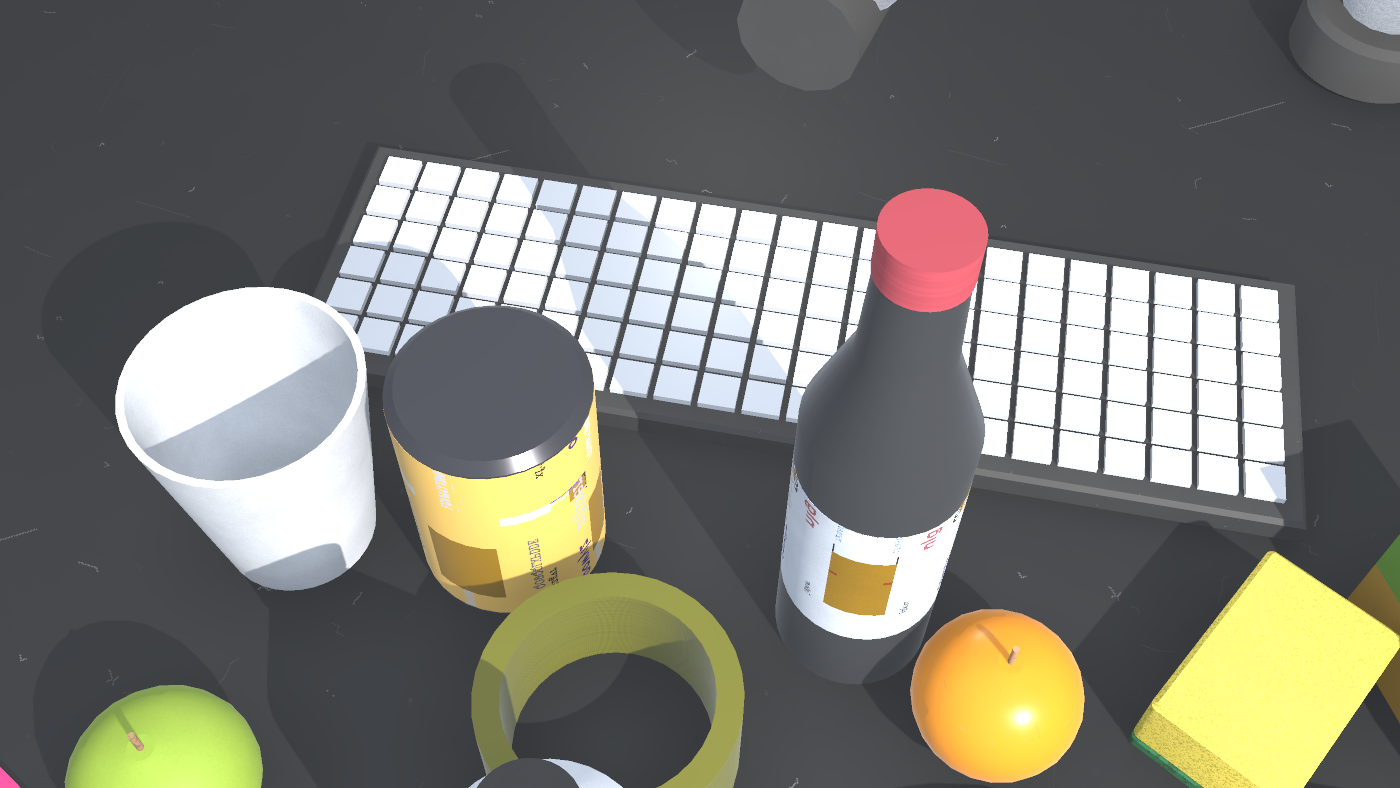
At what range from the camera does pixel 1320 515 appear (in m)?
0.617

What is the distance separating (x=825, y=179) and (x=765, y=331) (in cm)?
11.3

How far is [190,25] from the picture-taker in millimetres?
780

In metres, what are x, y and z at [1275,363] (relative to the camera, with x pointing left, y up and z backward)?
(-0.249, 0.013, -0.640)

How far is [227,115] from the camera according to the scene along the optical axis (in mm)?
742

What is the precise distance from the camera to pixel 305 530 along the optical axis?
1.792ft

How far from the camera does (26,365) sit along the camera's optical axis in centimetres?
65.3

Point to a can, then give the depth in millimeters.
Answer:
(498,452), 500 millimeters

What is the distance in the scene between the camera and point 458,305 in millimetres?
653

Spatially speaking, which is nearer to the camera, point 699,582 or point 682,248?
point 699,582

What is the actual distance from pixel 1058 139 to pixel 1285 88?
128 millimetres

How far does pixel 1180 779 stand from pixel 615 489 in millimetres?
248

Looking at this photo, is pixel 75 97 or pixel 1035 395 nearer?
pixel 1035 395

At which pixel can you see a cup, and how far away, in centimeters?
(255, 418), 59.5 centimeters

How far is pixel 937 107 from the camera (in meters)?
0.751

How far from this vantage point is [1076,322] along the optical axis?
65.4 cm

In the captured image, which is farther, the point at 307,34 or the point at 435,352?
the point at 307,34

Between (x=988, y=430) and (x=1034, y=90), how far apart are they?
22.7 cm

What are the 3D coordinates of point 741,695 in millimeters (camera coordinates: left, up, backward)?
(-15, -105, -517)
